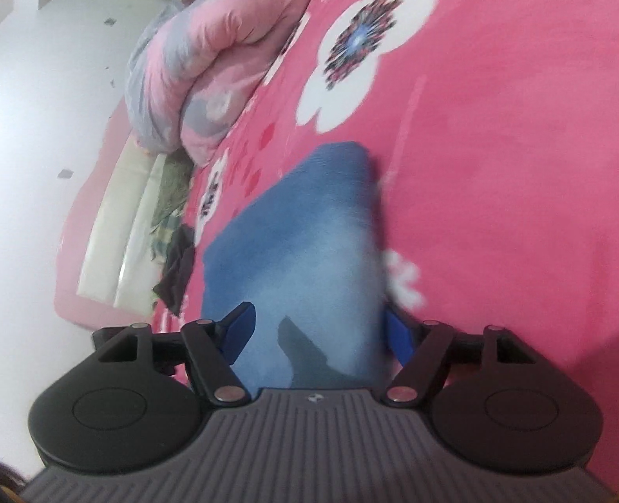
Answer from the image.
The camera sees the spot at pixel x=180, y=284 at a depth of 678 mm.
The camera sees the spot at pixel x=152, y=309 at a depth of 1028 mm.
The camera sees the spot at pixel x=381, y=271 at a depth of 154 mm.
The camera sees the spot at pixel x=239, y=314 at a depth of 117 mm.
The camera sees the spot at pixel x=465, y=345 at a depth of 80 mm.
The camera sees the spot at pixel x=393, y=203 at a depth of 169 mm.
